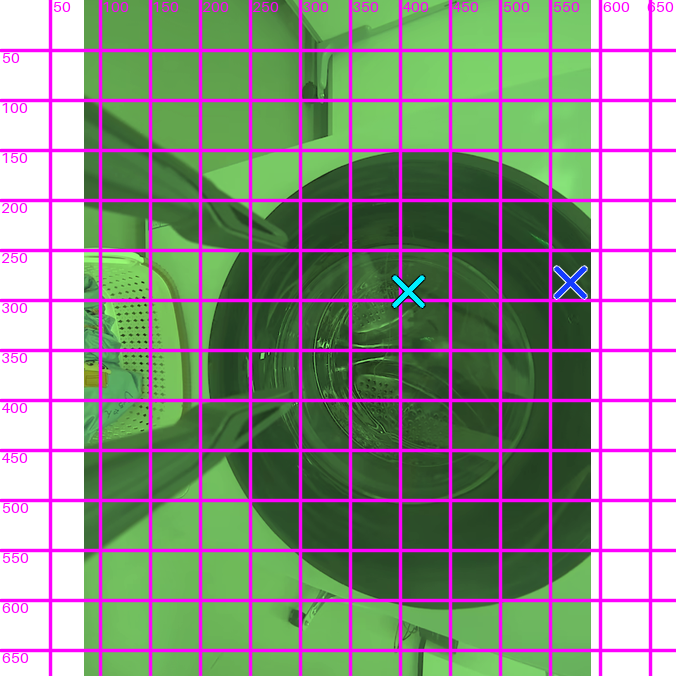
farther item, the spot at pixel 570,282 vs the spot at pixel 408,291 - the spot at pixel 408,291
